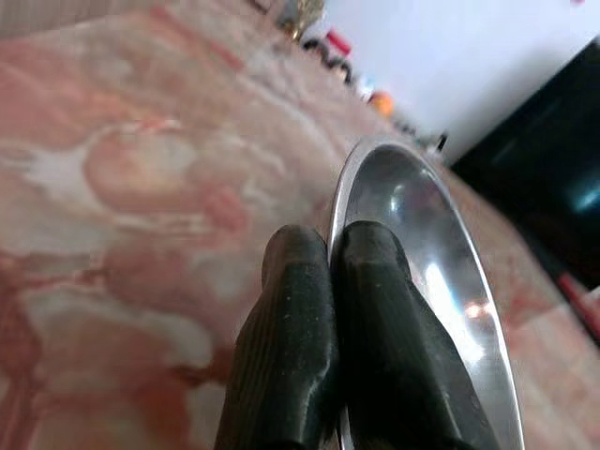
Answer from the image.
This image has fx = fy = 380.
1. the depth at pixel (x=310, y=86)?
Approximately 61.1 centimetres.
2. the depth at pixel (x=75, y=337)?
Approximately 14.0 centimetres.
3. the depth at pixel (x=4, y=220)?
Approximately 15.4 centimetres.
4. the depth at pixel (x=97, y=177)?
Approximately 20.1 centimetres.
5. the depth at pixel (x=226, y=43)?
Approximately 49.3 centimetres.
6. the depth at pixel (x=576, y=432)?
Approximately 36.0 centimetres.
